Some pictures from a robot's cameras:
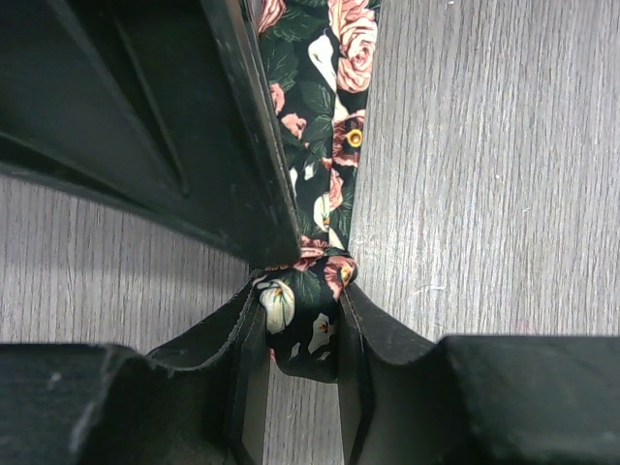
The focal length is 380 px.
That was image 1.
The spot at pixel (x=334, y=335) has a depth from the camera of 4.9 inches.
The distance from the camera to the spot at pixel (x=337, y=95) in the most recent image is 5.5 inches.
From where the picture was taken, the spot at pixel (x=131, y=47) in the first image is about 2.5 inches away.
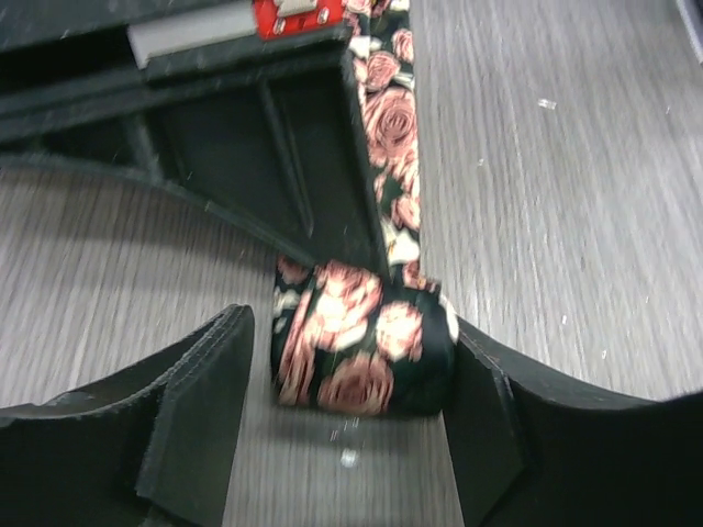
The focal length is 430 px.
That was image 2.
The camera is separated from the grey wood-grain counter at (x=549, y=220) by 7.1 inches.
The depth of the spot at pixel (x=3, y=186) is 6.5 inches.
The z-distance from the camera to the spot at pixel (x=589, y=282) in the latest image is 6.7 inches.
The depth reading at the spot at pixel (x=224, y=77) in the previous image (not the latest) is 2.7 inches.
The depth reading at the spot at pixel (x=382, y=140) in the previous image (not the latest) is 6.1 inches.
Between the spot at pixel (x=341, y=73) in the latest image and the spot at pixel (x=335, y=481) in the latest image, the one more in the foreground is the spot at pixel (x=341, y=73) in the latest image.
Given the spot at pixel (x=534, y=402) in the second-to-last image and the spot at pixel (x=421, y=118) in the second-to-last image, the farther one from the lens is the spot at pixel (x=421, y=118) in the second-to-last image.
